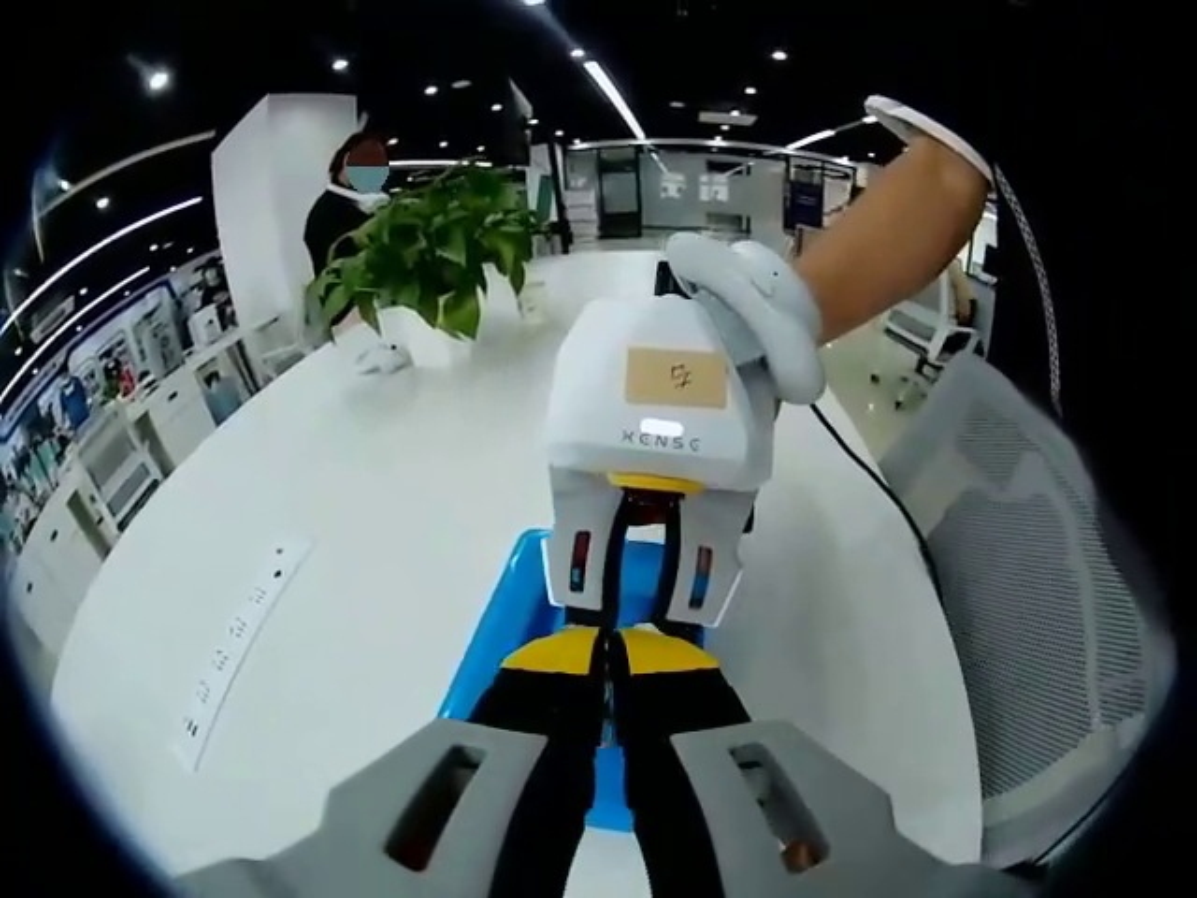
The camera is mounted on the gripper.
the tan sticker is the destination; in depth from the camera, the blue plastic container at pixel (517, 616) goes closer
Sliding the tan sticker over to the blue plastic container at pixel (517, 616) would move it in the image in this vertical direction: down.
